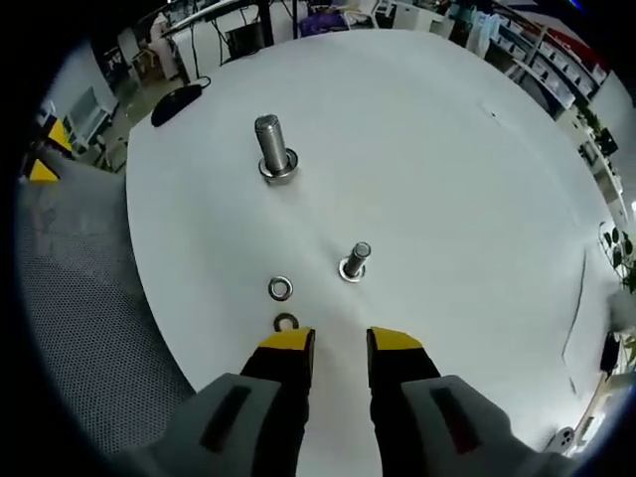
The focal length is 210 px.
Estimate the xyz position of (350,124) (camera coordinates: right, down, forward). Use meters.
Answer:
(0.022, -0.132, 0.220)

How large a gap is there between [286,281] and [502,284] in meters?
0.208

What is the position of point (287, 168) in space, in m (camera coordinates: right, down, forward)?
(-0.039, -0.061, 0.176)

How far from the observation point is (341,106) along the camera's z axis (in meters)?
0.233

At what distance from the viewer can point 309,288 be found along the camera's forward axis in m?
0.157

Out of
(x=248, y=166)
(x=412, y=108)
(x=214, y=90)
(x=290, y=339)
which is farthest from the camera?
(x=214, y=90)

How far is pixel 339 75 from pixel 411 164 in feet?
0.706

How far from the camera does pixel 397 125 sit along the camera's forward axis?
0.223 meters

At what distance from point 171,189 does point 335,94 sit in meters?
0.247

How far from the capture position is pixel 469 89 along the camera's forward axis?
11.61 inches

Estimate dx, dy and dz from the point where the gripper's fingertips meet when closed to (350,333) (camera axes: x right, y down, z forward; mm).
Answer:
(3, 16, 17)

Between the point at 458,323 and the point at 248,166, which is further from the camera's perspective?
the point at 248,166

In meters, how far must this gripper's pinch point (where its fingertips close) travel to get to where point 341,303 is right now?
0.026

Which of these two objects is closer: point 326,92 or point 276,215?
point 276,215

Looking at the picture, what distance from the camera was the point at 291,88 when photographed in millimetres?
251

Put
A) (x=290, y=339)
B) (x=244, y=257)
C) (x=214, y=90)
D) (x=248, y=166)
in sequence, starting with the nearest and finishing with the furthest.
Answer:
(x=290, y=339)
(x=244, y=257)
(x=248, y=166)
(x=214, y=90)

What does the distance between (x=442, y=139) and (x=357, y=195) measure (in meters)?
0.151

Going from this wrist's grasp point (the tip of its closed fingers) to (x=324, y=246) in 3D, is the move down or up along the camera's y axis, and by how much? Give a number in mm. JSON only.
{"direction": "up", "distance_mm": 48}

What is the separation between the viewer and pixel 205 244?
0.547 ft

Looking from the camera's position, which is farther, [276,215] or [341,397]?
[276,215]

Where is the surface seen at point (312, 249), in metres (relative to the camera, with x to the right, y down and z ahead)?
(-0.015, 0.010, 0.167)

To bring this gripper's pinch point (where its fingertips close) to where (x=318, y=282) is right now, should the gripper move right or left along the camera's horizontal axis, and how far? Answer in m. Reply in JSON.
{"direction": "left", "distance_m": 0.021}

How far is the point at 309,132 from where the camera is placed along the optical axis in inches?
8.43

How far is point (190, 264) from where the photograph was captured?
6.29 inches

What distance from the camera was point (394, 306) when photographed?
5.99 inches

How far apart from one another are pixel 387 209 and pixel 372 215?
1.6 centimetres

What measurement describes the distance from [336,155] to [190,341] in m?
0.226
